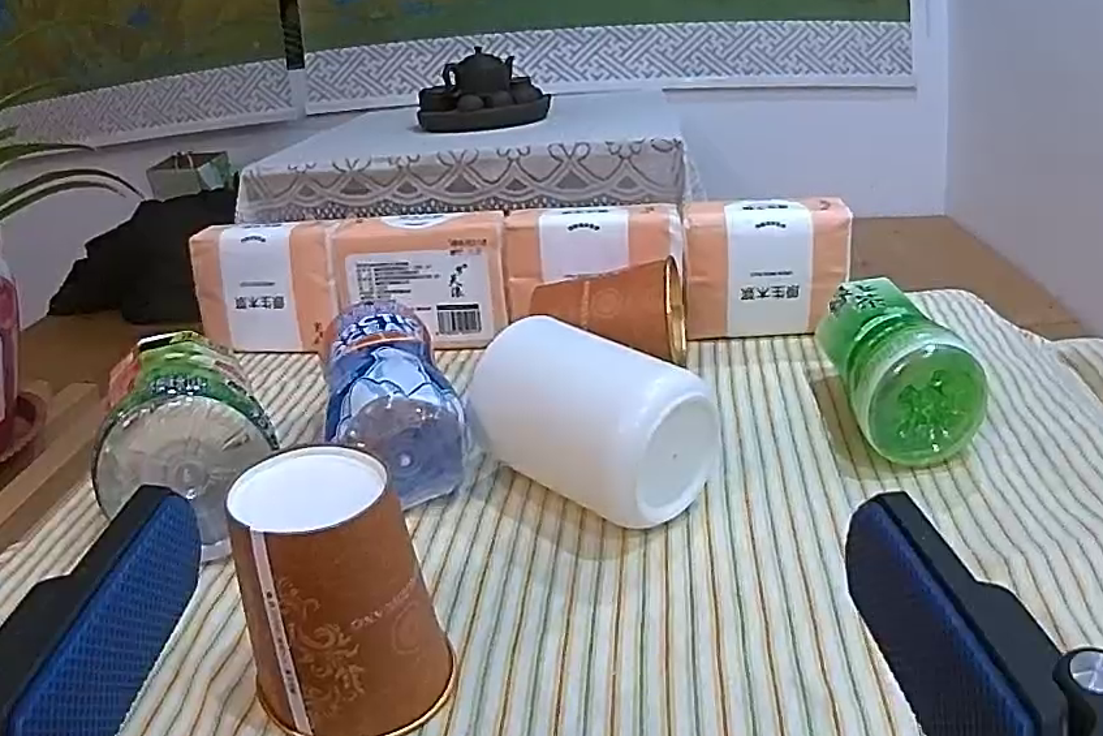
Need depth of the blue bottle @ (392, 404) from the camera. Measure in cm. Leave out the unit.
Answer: 33.8
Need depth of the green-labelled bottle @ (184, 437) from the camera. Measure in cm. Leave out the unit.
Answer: 30.6
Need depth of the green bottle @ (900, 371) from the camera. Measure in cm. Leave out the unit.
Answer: 33.7
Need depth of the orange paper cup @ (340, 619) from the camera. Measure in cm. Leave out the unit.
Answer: 21.9
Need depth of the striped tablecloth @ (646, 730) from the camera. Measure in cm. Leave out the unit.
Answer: 22.7
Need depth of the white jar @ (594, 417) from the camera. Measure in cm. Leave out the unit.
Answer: 31.8
